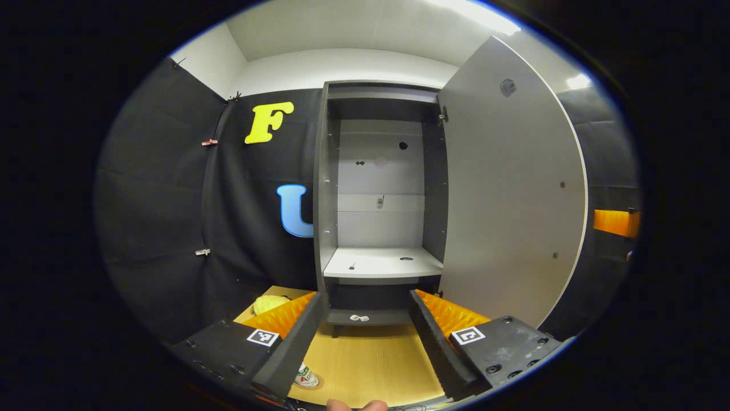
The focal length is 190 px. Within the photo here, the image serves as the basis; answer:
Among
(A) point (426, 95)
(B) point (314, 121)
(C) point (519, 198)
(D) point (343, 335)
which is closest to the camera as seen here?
(C) point (519, 198)

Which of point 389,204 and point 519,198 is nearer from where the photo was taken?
point 519,198

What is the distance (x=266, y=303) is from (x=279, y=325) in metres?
0.64

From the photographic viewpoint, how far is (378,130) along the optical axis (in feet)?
2.29

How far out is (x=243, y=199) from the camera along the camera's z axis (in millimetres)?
823

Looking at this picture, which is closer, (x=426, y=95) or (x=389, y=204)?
(x=426, y=95)

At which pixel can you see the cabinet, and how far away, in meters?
(376, 188), 0.714 meters

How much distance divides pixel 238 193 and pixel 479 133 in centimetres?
105.5

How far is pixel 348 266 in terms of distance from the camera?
1.655 ft

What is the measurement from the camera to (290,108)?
0.84 meters

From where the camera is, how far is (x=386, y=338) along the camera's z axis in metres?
0.49

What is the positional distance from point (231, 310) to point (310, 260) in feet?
2.47

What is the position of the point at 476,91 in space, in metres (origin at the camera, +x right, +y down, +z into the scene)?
(0.238, -0.276, 0.248)

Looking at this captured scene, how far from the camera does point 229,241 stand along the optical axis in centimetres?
81.8

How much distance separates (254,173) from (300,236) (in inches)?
17.86

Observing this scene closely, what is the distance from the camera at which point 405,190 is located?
71.6 centimetres

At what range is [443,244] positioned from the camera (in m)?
0.50

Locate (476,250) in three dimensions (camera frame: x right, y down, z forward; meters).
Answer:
(0.230, 0.099, 0.307)
